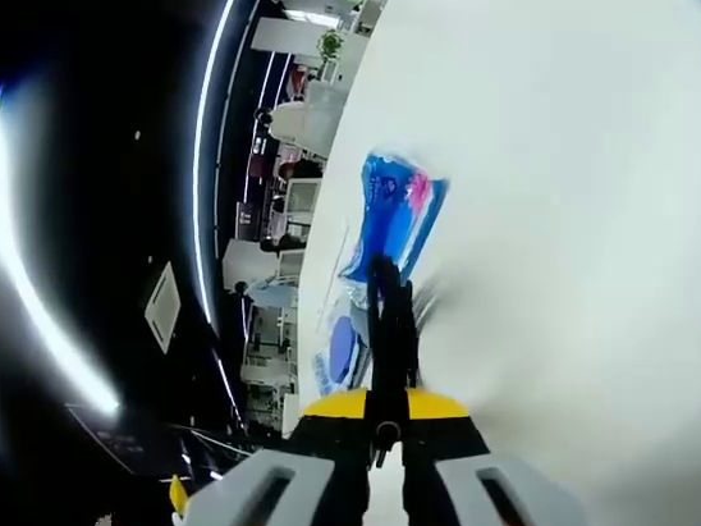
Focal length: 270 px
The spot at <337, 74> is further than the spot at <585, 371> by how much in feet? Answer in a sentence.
In this image, the spot at <337, 74> is behind the spot at <585, 371> by roughly 8.4 feet.

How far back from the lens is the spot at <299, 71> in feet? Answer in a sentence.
The spot at <299, 71> has a depth from the camera of 14.5 feet.

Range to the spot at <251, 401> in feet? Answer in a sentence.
The spot at <251, 401> is at a depth of 16.6 feet.

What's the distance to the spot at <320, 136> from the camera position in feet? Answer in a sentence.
As far as I can tell, the spot at <320, 136> is 4.8 feet from the camera.

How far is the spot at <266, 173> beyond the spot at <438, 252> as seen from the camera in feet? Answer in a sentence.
Relative to the spot at <438, 252>, the spot at <266, 173> is further back by 10.0 feet.

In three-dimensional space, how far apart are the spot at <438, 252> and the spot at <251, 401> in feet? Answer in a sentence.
The spot at <438, 252> and the spot at <251, 401> are 20.2 feet apart.

